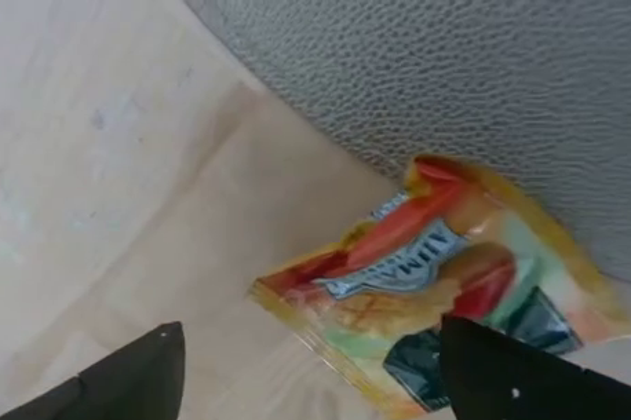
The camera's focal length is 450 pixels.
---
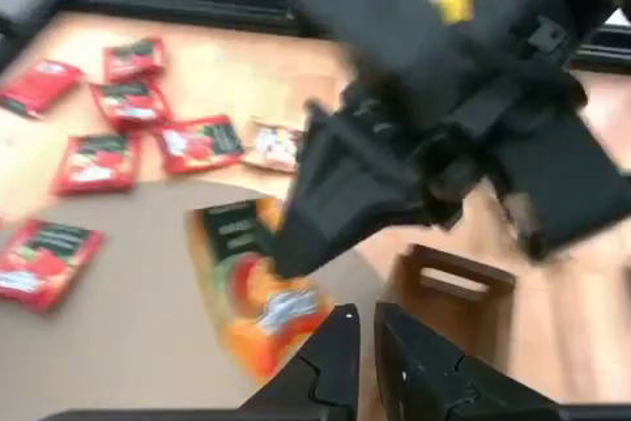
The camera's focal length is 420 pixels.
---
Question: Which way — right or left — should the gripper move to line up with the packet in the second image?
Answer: left

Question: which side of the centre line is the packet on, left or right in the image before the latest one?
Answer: right

